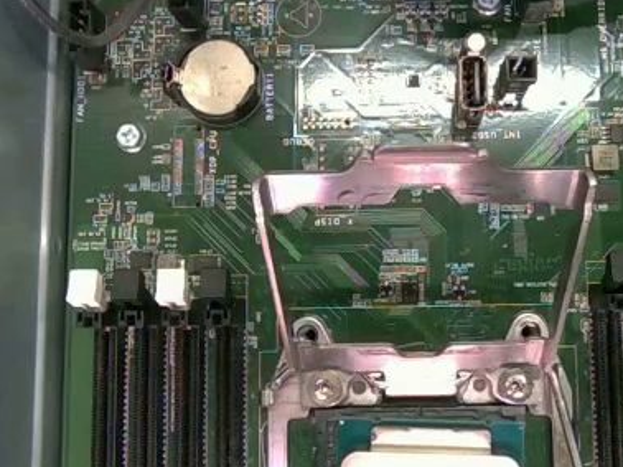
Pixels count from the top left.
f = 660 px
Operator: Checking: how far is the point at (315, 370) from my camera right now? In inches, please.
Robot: 6.4
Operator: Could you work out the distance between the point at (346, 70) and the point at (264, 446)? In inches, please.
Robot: 3.9
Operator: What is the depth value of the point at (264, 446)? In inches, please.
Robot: 6.4
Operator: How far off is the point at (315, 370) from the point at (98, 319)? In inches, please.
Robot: 2.1
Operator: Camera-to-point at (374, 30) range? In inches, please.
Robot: 6.9
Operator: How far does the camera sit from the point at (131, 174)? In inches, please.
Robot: 7.0
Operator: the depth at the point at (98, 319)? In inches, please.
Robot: 6.5
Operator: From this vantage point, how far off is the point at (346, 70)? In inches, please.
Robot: 6.8
